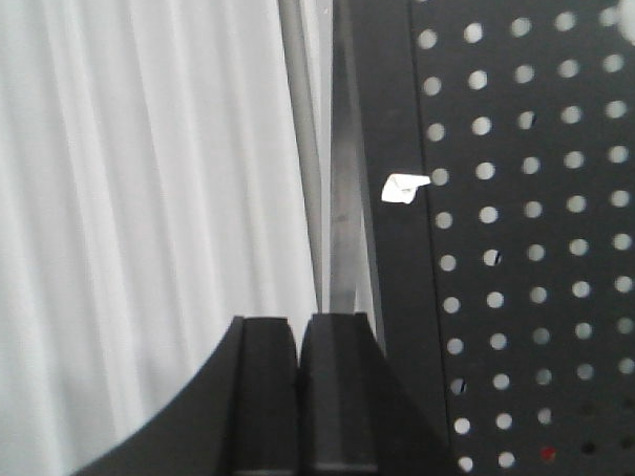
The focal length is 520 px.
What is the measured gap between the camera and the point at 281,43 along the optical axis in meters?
0.873

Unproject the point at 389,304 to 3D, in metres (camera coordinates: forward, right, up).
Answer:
(0.198, 0.027, -0.025)

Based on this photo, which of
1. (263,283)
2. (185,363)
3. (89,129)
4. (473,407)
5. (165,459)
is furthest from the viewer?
(185,363)

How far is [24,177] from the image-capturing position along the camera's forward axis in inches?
32.33

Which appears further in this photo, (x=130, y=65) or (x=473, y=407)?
(x=130, y=65)

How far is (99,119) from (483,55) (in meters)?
0.756

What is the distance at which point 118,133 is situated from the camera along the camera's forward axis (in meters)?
0.823

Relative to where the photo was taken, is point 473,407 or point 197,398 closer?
point 197,398

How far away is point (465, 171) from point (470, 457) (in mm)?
111

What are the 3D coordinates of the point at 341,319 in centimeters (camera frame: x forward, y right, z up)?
(11.0, 0.5, -1.7)

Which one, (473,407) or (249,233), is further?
(249,233)

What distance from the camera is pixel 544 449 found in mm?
211

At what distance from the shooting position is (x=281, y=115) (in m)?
0.878

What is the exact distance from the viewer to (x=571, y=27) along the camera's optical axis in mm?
187

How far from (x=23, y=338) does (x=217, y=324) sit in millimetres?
337

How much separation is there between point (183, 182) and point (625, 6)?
0.745 m

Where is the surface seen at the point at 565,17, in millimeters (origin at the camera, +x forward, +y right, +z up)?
(186, 88, 79)

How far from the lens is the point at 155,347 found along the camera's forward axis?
37.36 inches

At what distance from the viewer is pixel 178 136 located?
0.841 meters

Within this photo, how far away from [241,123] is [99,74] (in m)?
0.237

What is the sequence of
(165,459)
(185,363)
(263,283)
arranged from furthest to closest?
1. (185,363)
2. (263,283)
3. (165,459)

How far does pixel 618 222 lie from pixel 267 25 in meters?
0.775

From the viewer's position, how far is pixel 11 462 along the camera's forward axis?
961 millimetres
